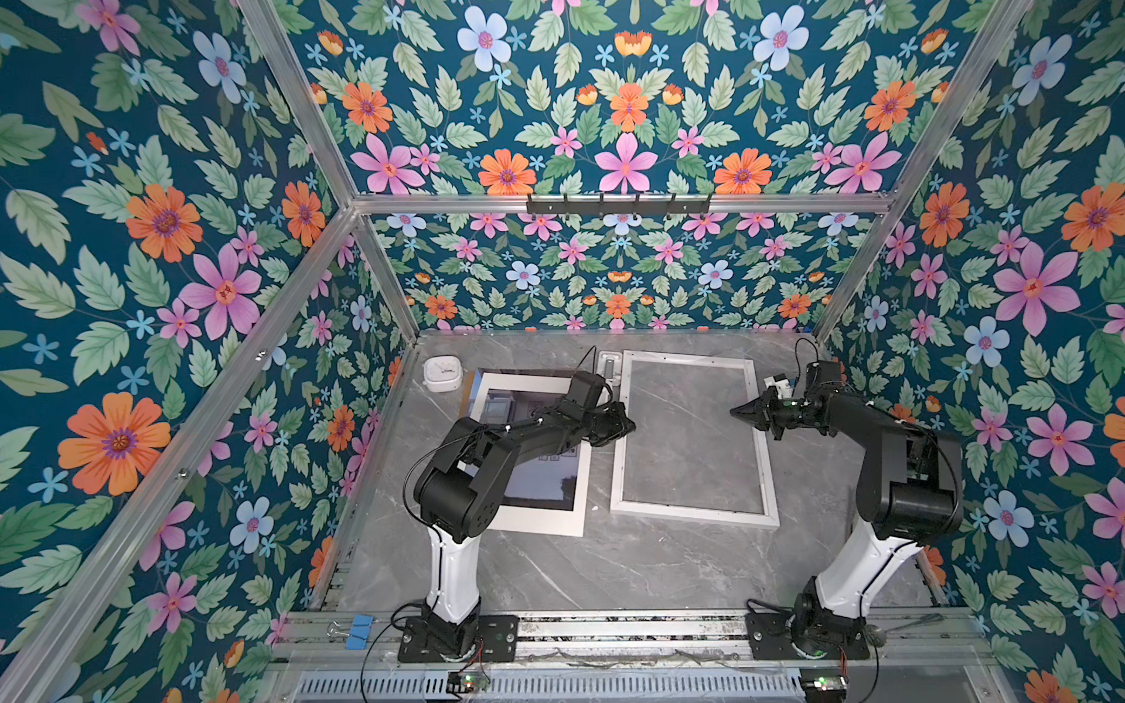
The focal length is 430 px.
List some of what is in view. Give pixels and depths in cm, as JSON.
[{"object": "white photo mat", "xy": [563, 523], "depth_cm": 90.1}, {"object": "white round device", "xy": [442, 372], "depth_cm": 108.9}, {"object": "white cable duct", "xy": [341, 687], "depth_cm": 71.1}, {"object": "blue binder clip", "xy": [357, 641], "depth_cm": 74.7}, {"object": "black hook rail", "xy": [565, 207], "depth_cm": 93.8}]
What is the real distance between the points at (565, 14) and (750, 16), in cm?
30.4
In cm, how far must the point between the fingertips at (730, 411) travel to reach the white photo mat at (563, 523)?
43.5
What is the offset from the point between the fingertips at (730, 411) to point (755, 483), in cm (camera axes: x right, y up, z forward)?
4.9, -15.4, -1.5
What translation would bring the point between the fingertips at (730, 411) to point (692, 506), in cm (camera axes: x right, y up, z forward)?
-9.2, -19.9, -3.3
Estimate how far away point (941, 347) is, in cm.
84.9
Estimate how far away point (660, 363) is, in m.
1.14
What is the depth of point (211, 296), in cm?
63.2
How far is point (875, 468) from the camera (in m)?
0.53
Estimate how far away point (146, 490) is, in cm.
51.9
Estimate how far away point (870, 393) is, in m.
1.06
